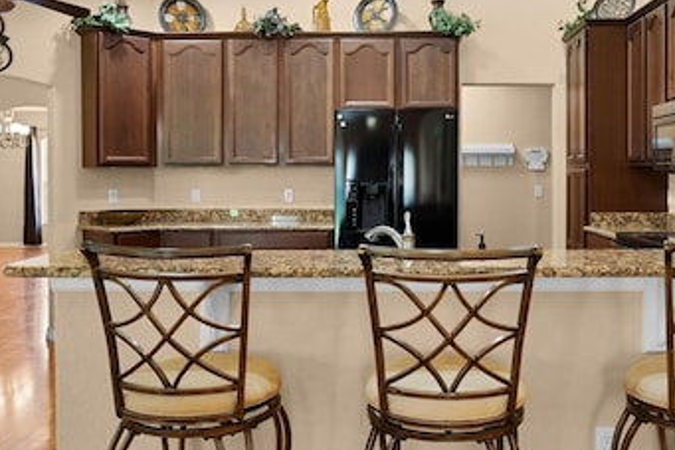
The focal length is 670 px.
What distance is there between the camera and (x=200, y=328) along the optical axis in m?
2.22

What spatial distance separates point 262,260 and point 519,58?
3.92 meters

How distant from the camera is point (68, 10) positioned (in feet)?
12.9

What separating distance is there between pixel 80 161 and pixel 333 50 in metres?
2.12

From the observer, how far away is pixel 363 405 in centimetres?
219

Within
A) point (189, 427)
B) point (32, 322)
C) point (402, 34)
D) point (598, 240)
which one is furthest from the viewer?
point (32, 322)

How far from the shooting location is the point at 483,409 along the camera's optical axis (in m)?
1.70

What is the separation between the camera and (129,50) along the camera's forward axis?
17.1 feet

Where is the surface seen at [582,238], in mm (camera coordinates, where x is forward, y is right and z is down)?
(4501, 1693, 94)

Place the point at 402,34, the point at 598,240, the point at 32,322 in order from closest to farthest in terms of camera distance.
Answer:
the point at 598,240 → the point at 402,34 → the point at 32,322

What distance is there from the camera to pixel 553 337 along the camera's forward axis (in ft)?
6.88

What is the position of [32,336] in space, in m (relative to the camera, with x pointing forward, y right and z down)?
(5.77, -2.48, 0.90)

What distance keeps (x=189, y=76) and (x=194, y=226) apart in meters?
1.18

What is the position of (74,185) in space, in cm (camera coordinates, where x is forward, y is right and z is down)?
(531, -201, -31)

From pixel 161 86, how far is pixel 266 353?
3.69m

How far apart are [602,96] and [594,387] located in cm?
287

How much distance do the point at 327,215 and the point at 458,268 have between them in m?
3.65

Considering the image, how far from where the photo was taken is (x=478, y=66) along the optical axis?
17.6 feet

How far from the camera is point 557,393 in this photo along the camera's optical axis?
6.93 feet

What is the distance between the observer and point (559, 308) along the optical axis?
2.09m

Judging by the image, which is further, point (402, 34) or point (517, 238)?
point (517, 238)

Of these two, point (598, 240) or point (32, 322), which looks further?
point (32, 322)

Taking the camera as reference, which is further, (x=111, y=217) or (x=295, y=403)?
(x=111, y=217)
